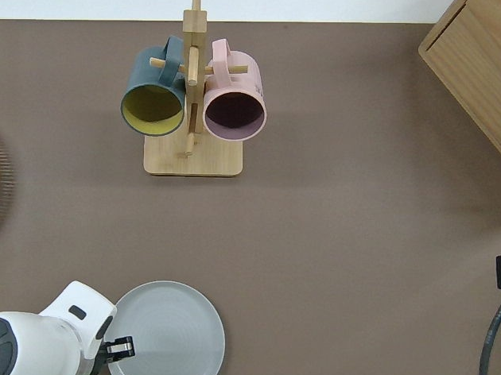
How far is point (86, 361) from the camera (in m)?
0.626
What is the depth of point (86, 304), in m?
0.642
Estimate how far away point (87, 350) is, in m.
0.622
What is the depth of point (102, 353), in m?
0.698
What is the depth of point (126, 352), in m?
0.742
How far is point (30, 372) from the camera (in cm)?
50.9
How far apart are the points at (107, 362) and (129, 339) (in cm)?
5.1
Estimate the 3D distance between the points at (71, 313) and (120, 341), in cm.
13.3
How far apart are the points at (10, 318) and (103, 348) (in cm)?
20.6
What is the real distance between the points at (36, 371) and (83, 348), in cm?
10.4
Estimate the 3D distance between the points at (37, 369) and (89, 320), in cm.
12.1
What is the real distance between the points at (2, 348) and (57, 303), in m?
0.155
